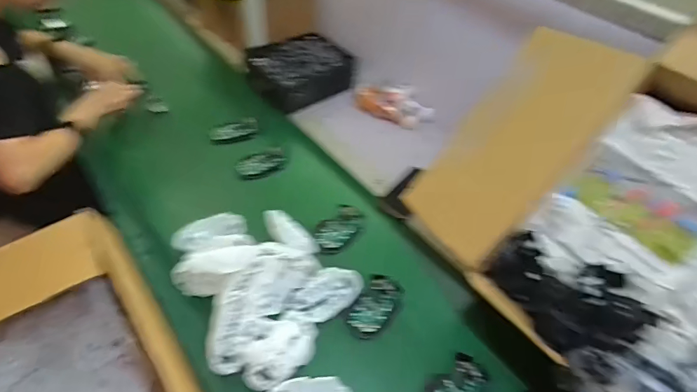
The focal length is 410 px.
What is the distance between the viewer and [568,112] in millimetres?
592

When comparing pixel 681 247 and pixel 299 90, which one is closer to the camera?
pixel 681 247

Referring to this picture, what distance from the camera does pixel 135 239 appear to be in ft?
2.472

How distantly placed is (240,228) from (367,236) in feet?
0.772

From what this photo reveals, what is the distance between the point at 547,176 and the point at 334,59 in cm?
63.1

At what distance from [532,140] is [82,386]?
2.724 feet

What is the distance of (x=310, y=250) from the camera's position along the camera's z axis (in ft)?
2.289

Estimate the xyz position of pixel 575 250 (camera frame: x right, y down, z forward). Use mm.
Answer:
(325, 78, 593)

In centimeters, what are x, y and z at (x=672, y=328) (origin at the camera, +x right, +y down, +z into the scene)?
(40.8, 16.8, 52.1)

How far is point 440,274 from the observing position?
71.7cm

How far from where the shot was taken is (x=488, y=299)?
22.47 inches

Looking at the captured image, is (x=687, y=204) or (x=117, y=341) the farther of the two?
(x=117, y=341)

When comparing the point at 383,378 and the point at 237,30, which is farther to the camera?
the point at 237,30

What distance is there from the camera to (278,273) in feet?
2.214

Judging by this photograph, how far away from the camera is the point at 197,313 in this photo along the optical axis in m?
0.744

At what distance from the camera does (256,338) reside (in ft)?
1.984

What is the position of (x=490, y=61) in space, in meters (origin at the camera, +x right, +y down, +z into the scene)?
(0.294, -0.278, 0.857)

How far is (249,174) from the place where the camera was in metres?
0.881

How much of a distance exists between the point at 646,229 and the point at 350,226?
458mm

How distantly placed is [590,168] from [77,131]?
0.933 metres

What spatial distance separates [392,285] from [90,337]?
0.527 metres

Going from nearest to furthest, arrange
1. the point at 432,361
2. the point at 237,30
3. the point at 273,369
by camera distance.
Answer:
the point at 273,369
the point at 432,361
the point at 237,30

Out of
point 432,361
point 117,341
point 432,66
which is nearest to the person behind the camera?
point 432,361
